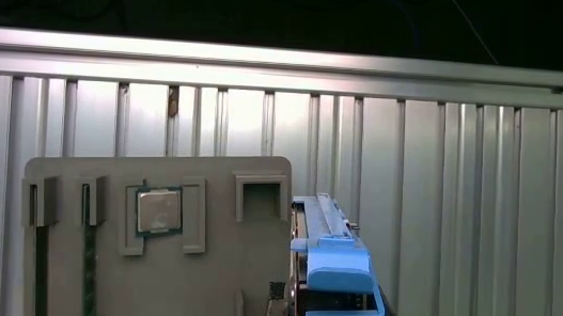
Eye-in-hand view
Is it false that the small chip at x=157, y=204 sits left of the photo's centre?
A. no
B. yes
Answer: A. no
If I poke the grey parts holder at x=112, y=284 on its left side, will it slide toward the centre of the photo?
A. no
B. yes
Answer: B. yes
